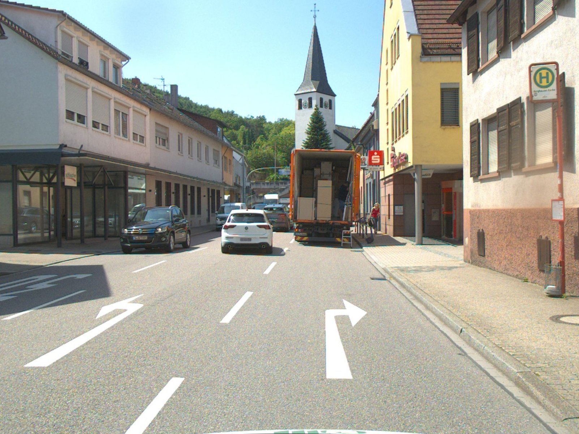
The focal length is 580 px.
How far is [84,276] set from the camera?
46.5 ft

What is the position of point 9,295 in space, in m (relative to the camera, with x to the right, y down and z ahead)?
(-5.42, 1.45, 11.33)

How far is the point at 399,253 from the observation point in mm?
19839

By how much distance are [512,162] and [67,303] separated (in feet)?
30.7

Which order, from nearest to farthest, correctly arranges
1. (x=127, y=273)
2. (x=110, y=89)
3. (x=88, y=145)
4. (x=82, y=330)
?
(x=82, y=330), (x=127, y=273), (x=88, y=145), (x=110, y=89)

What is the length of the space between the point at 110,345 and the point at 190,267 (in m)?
8.69

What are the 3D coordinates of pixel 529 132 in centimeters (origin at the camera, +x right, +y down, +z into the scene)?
(488, -163, 1186)

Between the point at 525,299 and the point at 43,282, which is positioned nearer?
the point at 525,299

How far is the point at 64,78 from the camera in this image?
22.7 meters

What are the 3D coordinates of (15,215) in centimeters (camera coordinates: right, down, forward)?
(-1068, -8, 2272)

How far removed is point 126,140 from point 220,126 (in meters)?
26.6

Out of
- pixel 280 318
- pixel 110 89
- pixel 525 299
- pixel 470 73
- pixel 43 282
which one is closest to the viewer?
pixel 280 318

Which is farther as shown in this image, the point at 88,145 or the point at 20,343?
the point at 88,145

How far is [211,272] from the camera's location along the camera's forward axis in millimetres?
13958

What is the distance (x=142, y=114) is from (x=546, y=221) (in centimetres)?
2455

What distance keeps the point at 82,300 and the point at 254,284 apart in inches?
136

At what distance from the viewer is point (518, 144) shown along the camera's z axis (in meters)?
12.3

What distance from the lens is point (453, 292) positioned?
10.3 metres

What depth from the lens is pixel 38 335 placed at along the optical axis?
23.8 ft

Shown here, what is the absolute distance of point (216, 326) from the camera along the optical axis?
308 inches

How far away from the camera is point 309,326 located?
7874 millimetres

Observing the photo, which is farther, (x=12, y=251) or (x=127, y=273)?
(x=12, y=251)

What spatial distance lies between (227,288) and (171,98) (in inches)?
1747
